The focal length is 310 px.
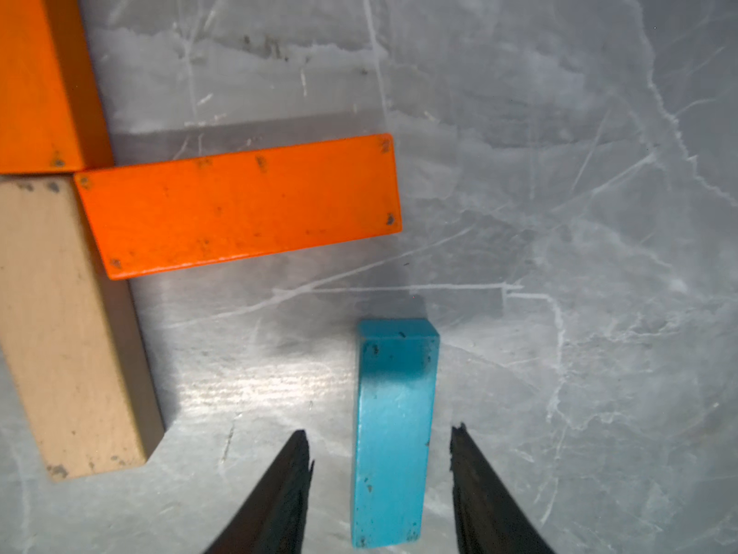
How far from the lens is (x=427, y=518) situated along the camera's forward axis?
15.4cm

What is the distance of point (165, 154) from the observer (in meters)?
0.10

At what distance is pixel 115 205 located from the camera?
0.300ft

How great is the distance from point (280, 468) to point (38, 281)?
8.6cm

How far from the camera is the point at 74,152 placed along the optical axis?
0.09 m

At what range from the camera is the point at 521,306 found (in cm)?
13.1

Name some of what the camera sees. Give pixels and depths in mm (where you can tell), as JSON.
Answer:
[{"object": "long orange wooden plank", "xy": [9, 87]}, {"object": "teal-blue flat wooden plank", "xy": [396, 374], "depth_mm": 112}, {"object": "short orange wooden crossbar plank", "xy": [240, 206], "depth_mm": 95}, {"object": "plain tan wooden plank", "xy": [53, 325], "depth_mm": 97}]

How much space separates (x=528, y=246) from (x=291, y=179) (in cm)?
9.5

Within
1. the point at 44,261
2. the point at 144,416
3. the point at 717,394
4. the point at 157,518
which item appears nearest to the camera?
the point at 44,261

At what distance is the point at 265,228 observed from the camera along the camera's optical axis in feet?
0.32

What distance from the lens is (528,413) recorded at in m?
0.15

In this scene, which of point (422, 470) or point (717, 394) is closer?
point (422, 470)

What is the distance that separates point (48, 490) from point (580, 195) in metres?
0.23

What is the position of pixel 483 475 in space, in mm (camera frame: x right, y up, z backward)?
(27, -44, -73)

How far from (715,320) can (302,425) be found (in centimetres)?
20.3

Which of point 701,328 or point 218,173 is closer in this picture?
point 218,173

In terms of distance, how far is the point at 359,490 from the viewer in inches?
4.83

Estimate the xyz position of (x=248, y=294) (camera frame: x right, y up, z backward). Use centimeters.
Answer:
(-4.4, -0.6, -11.6)
